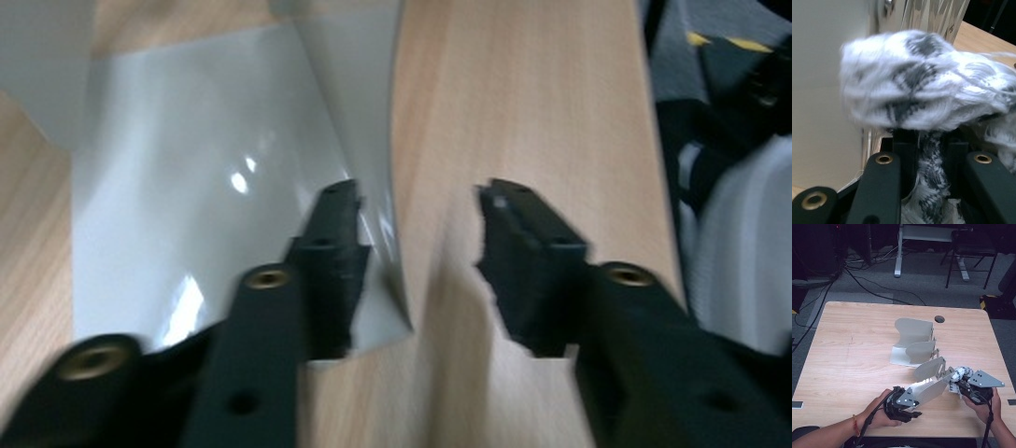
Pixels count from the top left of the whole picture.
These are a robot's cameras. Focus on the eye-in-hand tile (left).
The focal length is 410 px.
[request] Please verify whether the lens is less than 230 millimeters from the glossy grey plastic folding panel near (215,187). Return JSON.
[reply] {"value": true}
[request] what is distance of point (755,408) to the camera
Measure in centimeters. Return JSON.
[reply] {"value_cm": 5}
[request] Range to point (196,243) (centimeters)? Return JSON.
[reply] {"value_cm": 12}
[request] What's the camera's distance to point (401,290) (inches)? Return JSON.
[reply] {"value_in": 5}
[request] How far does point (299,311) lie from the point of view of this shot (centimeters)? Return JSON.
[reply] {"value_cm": 6}
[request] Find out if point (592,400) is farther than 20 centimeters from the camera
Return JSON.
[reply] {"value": false}
